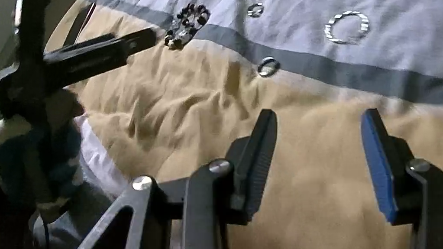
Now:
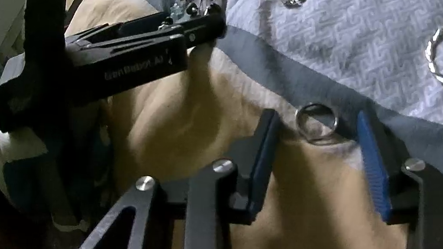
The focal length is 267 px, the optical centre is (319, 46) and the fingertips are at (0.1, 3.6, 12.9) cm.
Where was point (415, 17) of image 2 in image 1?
[321, 14]
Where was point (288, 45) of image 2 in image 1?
[254, 36]
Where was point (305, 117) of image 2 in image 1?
[263, 66]
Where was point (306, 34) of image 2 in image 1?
[264, 29]
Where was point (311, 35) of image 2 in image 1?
[266, 29]
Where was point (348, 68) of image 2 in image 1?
[286, 41]
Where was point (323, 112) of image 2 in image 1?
[270, 61]
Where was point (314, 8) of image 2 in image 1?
[267, 15]
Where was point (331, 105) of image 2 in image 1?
[277, 59]
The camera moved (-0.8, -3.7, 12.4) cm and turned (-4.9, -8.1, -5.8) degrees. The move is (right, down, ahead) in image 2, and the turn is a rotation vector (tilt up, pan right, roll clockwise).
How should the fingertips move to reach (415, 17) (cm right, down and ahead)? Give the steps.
Match in image 1: (321, 14)
Lens distortion: too large to triangulate
Depth: about 13.3 cm
Right of the camera: about 5.1 cm
Down from the camera: about -1.5 cm
Offset = (right, down, depth) - fingertips = (5.1, -1.5, 13.3) - (0.1, 3.6, 12.9) = (5.0, -5.1, 0.4) cm
Between the fingers? no
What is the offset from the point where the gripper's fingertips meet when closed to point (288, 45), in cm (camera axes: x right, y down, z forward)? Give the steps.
Match in image 1: (254, 36)
Lens distortion: small
Corrected for the turn = (254, 36) rotated by (4.9, 8.1, 5.8) degrees = (295, 9)
Shift in y = 9 - 45 = -36 px
Pixels from centre = 9 - 46 = -37 px
Depth = (focal length * move down - pixels from centre * move ahead) / shift = (267 * (-3.7) - (-37) * 12.4) / (-36) = (-987.9 - (-458.8)) / (-36) = -529.1 / (-36) = 14.7 cm
Right of the camera = (x - centre x) * depth / focal length = (288 - 319) * 14.7 / 267 = -1.7 cm
Down from the camera = (y - centre y) * depth / focal length = (45 - 46) * 14.7 / 267 = -0.1 cm
Offset = (right, down, depth) - fingertips = (-1.7, -0.1, 14.7) - (0.1, 3.6, 12.9) = (-1.8, -3.7, 1.8) cm
Between the fingers? no
